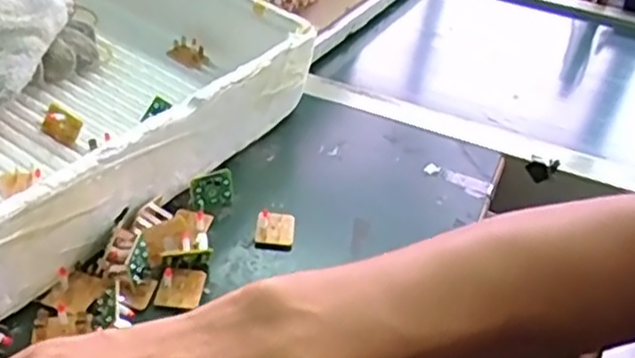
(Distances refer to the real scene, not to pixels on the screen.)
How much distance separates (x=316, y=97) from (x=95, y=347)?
383 millimetres

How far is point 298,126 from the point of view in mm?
561

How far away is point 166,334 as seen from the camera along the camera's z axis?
25.0 cm

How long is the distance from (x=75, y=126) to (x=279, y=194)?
146mm

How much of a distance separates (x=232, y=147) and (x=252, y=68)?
0.06m

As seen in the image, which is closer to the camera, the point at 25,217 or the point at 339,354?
the point at 339,354

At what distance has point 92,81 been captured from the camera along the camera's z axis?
51.8 cm

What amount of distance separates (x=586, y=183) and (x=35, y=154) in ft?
1.38

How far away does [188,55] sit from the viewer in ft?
1.88

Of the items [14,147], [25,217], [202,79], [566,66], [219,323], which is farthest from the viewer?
[566,66]

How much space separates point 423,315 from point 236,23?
1.162 ft

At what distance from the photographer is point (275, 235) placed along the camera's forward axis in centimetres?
43.6

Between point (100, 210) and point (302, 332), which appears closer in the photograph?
point (302, 332)

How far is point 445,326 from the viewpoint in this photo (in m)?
0.27

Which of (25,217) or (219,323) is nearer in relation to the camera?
(219,323)

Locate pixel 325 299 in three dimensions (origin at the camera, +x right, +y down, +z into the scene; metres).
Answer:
(0.003, 0.047, 0.265)

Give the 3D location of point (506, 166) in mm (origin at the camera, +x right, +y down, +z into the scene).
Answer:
(158, -10, 569)

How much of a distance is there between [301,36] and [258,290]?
0.29m

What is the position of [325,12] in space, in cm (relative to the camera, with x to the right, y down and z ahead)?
(0.9, -17.4, 71.0)

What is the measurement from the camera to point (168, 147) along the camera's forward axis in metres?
0.41

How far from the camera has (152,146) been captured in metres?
0.40

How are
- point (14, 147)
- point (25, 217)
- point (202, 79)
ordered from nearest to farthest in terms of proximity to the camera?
point (25, 217) → point (14, 147) → point (202, 79)

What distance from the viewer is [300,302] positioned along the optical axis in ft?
0.86
